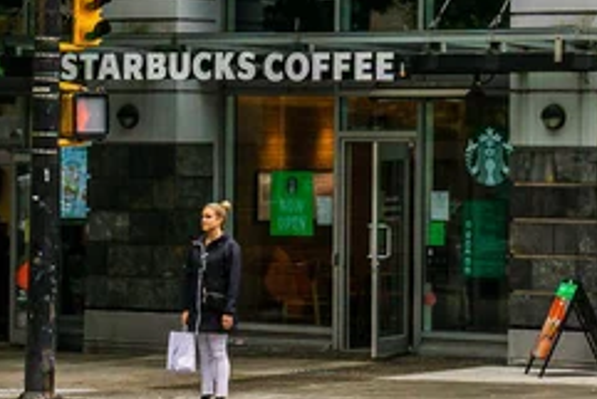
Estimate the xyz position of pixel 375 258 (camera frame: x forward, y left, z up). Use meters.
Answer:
(30.05, -0.81, -0.63)

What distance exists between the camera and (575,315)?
28158mm

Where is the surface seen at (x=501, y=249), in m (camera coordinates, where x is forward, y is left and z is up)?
(29.59, -2.12, -0.52)

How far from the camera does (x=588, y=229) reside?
93.5 feet

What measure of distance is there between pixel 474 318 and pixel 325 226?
195cm

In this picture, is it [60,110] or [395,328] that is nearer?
[60,110]

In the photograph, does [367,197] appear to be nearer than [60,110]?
No

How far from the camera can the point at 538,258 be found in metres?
28.7

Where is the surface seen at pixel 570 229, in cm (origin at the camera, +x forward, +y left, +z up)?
(2854, -274, -30)

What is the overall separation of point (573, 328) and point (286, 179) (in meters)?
4.31

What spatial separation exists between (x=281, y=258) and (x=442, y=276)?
196cm

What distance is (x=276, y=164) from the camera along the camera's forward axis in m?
31.0

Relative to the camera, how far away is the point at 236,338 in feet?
93.9

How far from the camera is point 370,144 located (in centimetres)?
3038

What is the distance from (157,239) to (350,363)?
110 inches

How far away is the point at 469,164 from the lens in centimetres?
2975

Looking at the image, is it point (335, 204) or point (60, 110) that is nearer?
point (60, 110)

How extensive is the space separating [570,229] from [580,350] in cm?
124

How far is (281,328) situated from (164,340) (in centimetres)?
129

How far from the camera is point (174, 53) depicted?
29.7m

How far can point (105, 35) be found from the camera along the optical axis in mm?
31116
